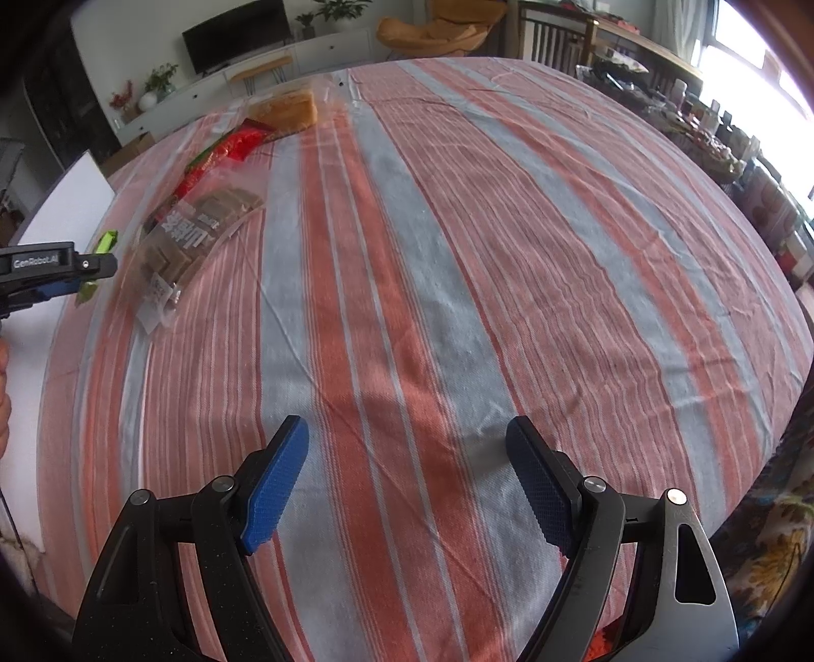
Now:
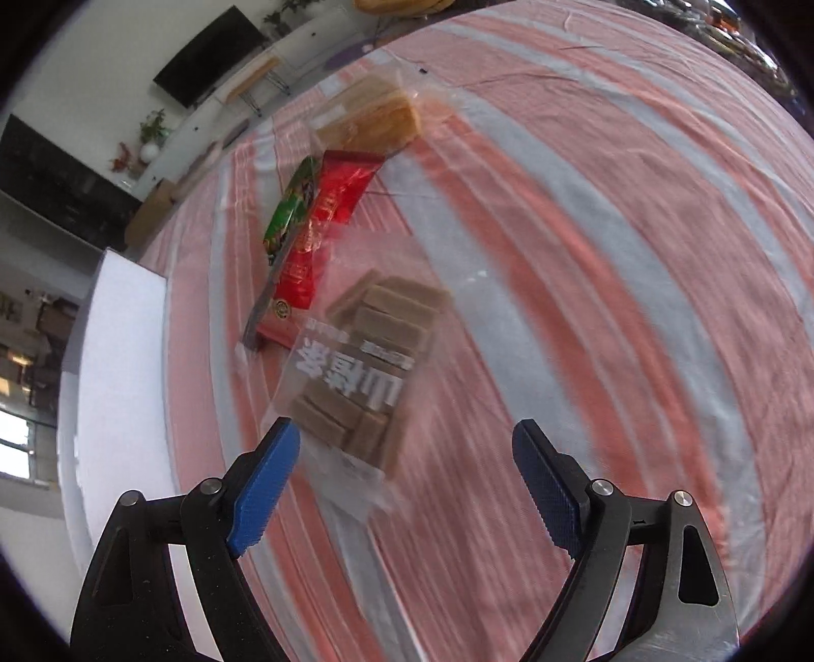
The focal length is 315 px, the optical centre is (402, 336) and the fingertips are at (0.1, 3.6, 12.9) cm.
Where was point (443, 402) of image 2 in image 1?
[228, 257]
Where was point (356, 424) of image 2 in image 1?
[173, 257]
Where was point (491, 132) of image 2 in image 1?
[359, 127]
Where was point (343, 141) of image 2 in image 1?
[258, 115]
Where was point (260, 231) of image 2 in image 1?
[188, 164]
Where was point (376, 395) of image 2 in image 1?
[190, 241]
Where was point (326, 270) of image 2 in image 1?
[206, 179]
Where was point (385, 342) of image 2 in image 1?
[211, 215]
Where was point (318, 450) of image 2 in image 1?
[147, 275]
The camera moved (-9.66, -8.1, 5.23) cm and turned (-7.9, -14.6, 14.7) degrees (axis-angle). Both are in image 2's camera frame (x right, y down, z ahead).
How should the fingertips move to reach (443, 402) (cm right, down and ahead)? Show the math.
Match in image 1: (228, 257)
Lens distortion: significant, but it mostly cancels in the depth
Corrected for the turn = (228, 257) rotated by (7.9, 14.6, -14.7) degrees = (299, 255)
Parallax in y = 255 - 402 = -147 px
Pixels from centre = 255 - 336 = -81 px
Depth = (focal length * move down - pixels from centre * move ahead) / parallax = (315 * (-8.1) - (-81) * 5.23) / (-147) = (-2551.5 - (-423.63)) / (-147) = -2127.87 / (-147) = 14.5 cm
Right of the camera = (x - centre x) * depth / focal length = (443 - 402) * 14.5 / 315 = 1.9 cm
Down from the camera = (y - centre y) * depth / focal length = (402 - 336) * 14.5 / 315 = 3.0 cm
Offset = (right, down, depth) - fingertips = (1.9, 3.0, 14.5) - (0.1, 3.6, 12.9) = (1.8, -0.6, 1.6) cm
Is that point where the fingertips would close? no
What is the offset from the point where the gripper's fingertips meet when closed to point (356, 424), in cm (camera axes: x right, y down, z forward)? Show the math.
Match in image 1: (173, 257)
Lens distortion: significant, but it mostly cancels in the depth
Corrected for the turn = (173, 257) rotated by (7.9, 14.6, -14.7) degrees = (258, 270)
Parallax in y = 270 - 424 = -154 px
Pixels from centre = 270 - 336 = -66 px
Depth = (focal length * move down - pixels from centre * move ahead) / parallax = (315 * (-8.1) - (-66) * 5.23) / (-154) = (-2551.5 - (-345.18)) / (-154) = -2206.32 / (-154) = 14.3 cm
Right of the camera = (x - centre x) * depth / focal length = (356 - 402) * 14.3 / 315 = -2.1 cm
Down from the camera = (y - centre y) * depth / focal length = (424 - 336) * 14.3 / 315 = 4.0 cm
Offset = (right, down, depth) - fingertips = (-2.1, 4.0, 14.3) - (0.1, 3.6, 12.9) = (-2.2, 0.4, 1.4) cm
Is that point where the fingertips would close? maybe
